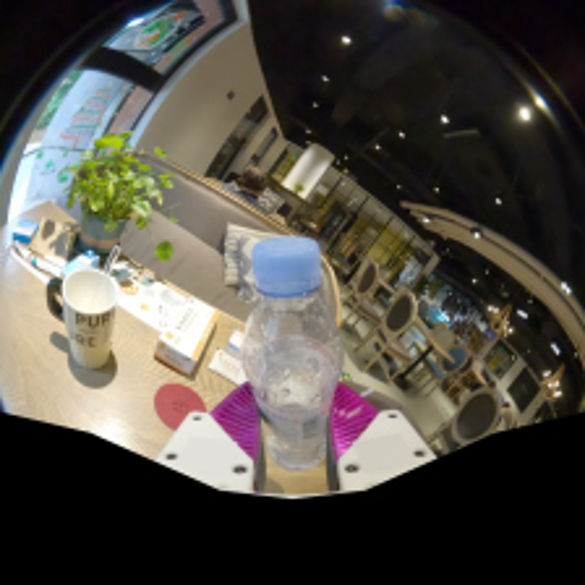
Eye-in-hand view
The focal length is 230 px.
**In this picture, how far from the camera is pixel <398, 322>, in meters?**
2.25

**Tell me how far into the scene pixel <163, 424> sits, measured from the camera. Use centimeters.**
25

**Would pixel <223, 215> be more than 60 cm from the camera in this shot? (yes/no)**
Yes.

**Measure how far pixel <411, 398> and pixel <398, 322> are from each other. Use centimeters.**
129

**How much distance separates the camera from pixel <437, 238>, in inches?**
216

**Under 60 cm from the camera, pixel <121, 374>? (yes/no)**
Yes.

